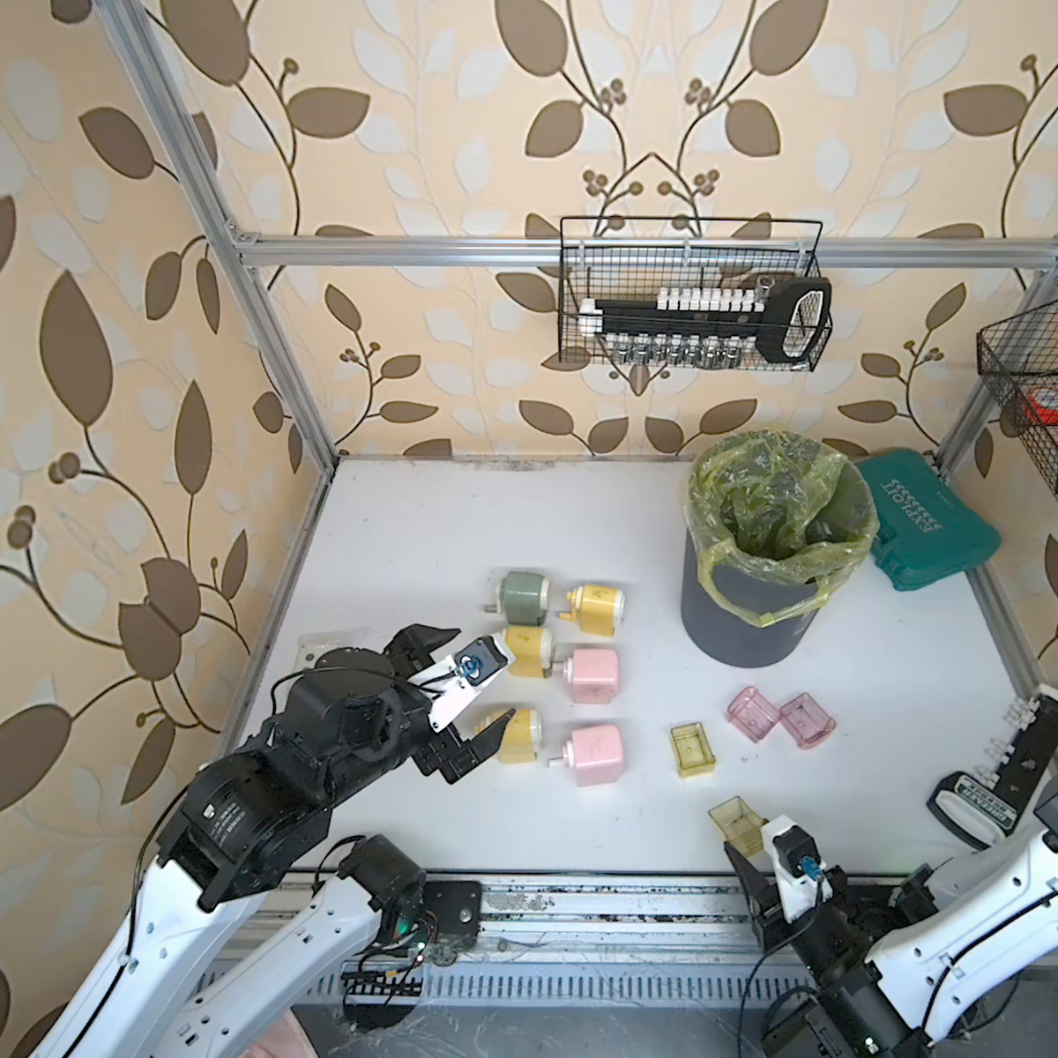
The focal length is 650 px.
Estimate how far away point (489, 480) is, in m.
1.223
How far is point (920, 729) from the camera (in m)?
0.903
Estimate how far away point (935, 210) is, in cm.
90.0
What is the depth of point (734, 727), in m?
0.897
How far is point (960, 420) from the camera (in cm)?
117.2
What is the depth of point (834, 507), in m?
0.839
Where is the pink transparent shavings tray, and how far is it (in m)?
(748, 709), 0.917 m
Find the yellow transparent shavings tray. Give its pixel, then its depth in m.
(696, 757), 0.875 m
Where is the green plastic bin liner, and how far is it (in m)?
(775, 518), 0.905 m
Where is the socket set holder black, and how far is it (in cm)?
(781, 321), 84.8 cm
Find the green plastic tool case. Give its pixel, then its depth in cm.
(930, 531), 105.6 cm
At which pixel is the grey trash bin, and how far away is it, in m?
(736, 639), 0.980 m
